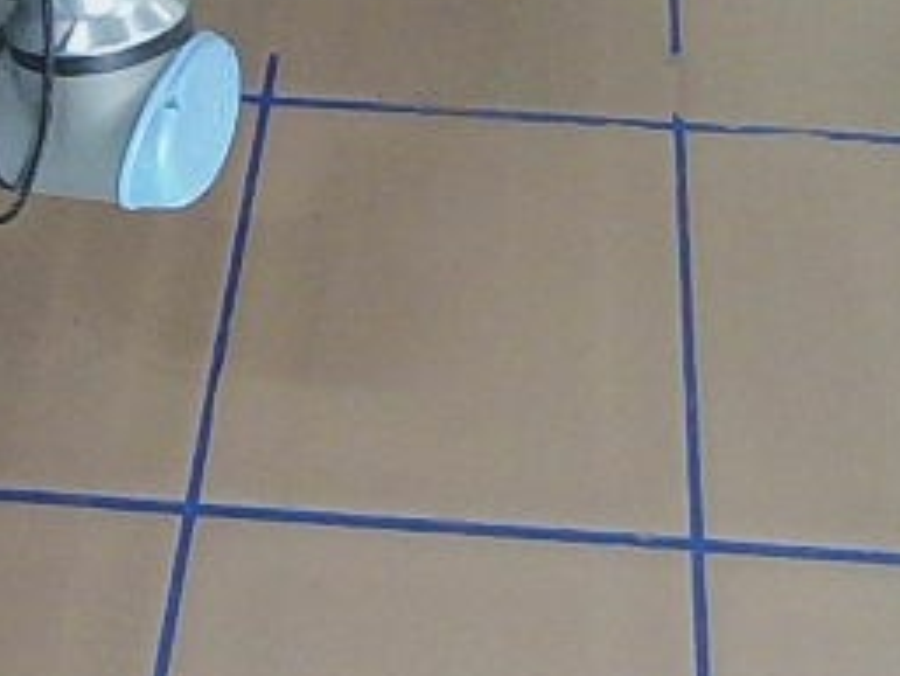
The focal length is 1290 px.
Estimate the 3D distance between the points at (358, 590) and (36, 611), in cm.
24.4
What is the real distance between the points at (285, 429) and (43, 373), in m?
0.212
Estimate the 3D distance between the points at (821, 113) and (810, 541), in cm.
42.1
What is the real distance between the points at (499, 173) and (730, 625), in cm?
43.7
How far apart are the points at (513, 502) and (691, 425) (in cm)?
16.2
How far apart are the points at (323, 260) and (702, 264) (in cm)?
33.6
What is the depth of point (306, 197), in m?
1.188
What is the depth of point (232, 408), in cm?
106.9
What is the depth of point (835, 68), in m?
1.274
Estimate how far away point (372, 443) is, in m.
1.055
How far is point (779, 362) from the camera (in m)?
1.093
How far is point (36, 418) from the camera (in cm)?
106.4
